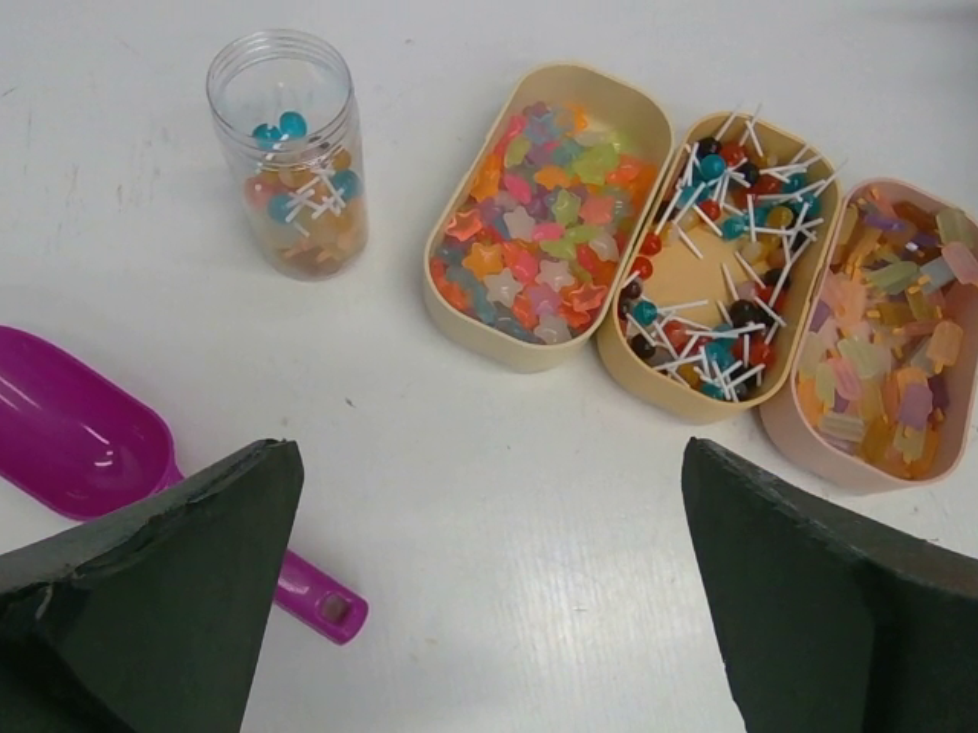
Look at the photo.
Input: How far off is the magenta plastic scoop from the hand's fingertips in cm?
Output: 25.2 cm
